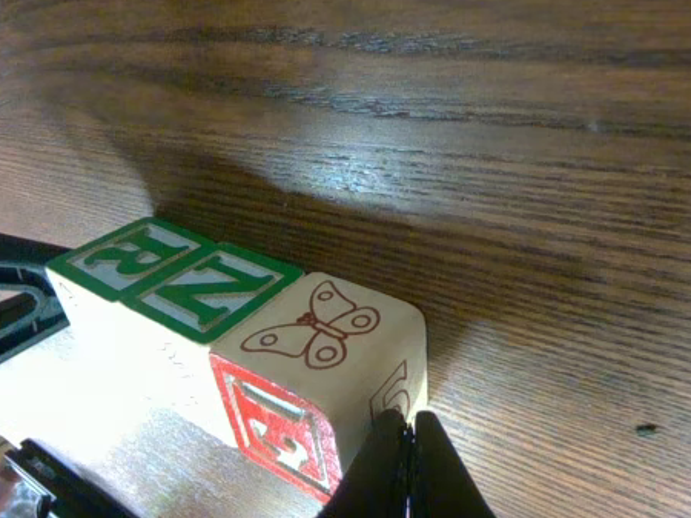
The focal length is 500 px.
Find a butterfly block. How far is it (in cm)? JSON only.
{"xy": [320, 363], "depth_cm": 8.8}
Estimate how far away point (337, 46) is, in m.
0.082
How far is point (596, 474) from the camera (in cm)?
9.7
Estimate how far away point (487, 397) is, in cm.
10.3
